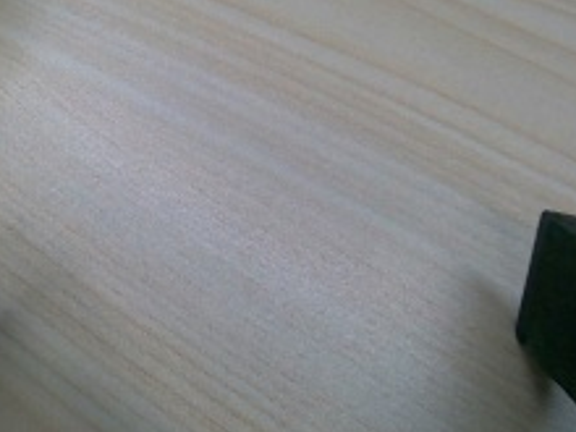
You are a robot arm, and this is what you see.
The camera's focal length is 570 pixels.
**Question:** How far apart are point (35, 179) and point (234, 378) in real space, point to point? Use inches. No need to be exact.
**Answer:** Roughly 2 in in a straight line.

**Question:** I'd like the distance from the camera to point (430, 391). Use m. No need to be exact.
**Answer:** Close to 0.10 m.

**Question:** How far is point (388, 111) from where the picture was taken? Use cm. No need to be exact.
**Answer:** 12 cm or so.

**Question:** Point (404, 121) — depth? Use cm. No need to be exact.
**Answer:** Roughly 12 cm.

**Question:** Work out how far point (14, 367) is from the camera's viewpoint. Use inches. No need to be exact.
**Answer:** About 4 in.

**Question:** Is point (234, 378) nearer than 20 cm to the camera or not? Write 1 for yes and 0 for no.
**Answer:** 1

